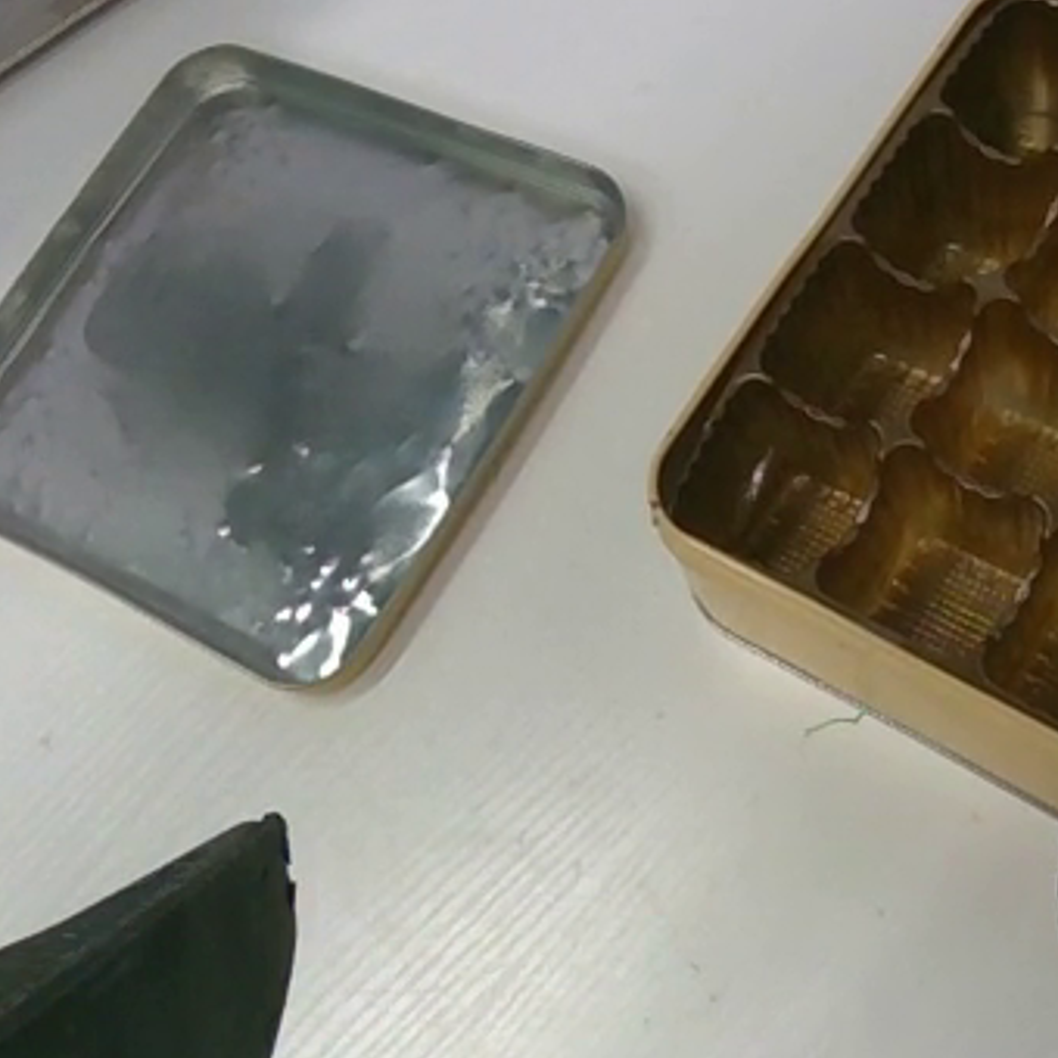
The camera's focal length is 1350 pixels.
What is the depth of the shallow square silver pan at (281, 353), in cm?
43.8
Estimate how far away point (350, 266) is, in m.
0.427
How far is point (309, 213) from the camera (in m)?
0.437
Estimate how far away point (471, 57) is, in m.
0.448
